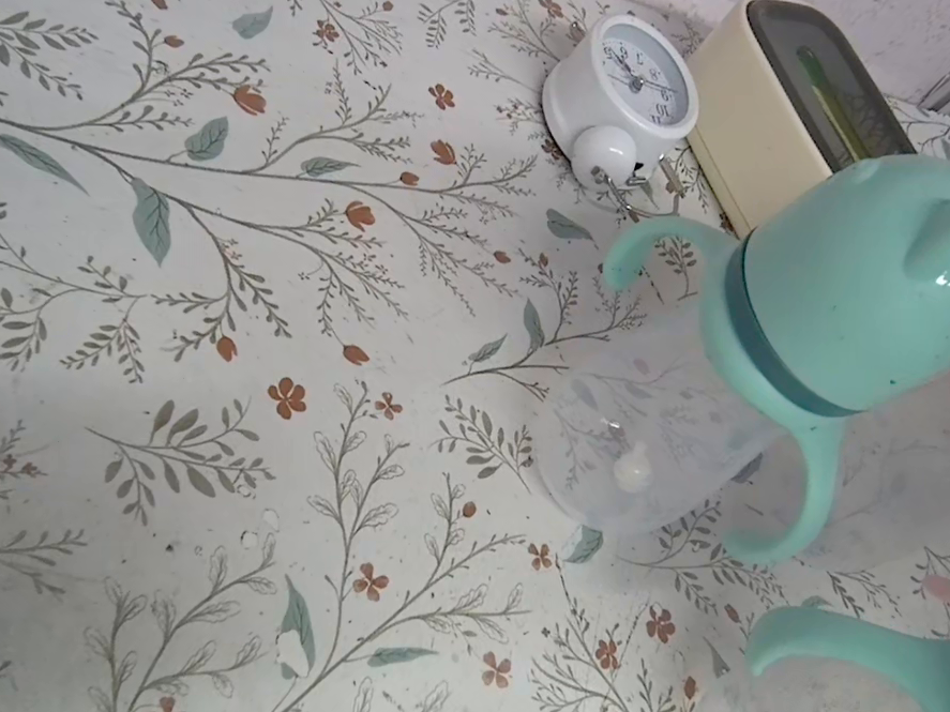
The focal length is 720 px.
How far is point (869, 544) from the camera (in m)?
0.364
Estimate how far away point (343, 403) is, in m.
0.300
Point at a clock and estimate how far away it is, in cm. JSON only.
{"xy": [618, 91], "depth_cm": 40.6}
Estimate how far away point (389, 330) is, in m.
0.322
